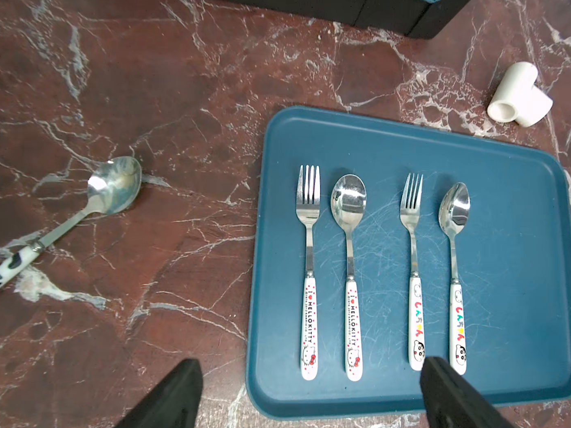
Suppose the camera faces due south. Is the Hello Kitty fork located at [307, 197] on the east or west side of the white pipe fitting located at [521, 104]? east
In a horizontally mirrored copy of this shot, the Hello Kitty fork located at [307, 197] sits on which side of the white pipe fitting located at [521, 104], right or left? right
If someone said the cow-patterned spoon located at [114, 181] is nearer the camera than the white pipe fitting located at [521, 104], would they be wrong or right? right
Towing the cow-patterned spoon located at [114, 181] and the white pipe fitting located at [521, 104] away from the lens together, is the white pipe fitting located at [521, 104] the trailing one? no
